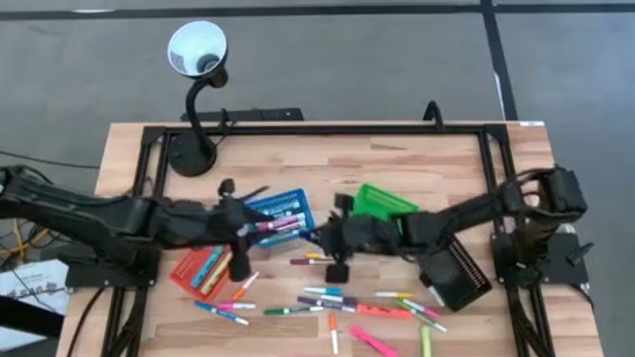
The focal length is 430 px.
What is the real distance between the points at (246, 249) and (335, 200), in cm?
21.8
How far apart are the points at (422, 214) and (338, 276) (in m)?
0.21
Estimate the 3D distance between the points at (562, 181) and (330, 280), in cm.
45.2
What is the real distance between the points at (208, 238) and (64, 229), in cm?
30.2
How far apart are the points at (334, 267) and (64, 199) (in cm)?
49.4
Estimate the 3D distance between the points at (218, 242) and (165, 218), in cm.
12.7
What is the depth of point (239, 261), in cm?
73.8
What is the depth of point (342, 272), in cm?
87.5
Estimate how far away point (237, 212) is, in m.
0.72
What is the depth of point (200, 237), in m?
0.74
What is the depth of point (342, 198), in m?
0.88
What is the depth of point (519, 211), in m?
0.68
